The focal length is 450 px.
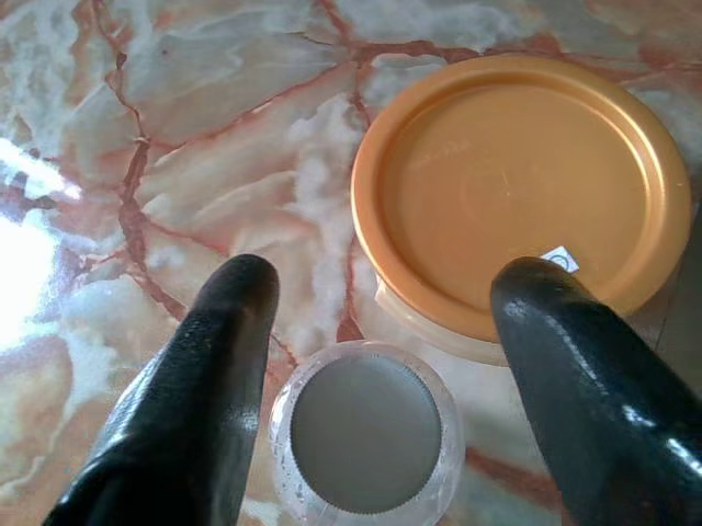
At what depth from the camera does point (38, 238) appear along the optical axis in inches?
10.74

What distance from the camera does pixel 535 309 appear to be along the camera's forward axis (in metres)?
0.08

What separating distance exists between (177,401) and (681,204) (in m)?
0.18

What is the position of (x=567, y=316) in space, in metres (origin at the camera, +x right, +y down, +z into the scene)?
(0.036, 0.010, 0.075)

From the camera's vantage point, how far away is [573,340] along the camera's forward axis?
7.0 centimetres

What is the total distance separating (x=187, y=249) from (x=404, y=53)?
17.9 cm

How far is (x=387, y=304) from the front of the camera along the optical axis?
0.22 metres

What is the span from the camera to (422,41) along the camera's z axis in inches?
11.06

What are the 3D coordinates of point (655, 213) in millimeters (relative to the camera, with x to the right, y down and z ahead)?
(111, -17, 164)

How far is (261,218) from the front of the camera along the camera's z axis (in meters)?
0.25

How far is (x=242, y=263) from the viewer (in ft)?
0.32

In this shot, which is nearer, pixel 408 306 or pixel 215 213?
pixel 408 306

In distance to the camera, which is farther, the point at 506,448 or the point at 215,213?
the point at 215,213

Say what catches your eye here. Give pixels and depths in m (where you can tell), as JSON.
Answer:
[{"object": "small clear water bottle", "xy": [365, 432]}, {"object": "round orange-lidded container", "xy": [528, 187], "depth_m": 0.181}]

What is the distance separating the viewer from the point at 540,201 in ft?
0.59

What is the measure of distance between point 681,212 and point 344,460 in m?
0.15

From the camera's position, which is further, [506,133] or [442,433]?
[506,133]

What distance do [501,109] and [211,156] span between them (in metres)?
0.17
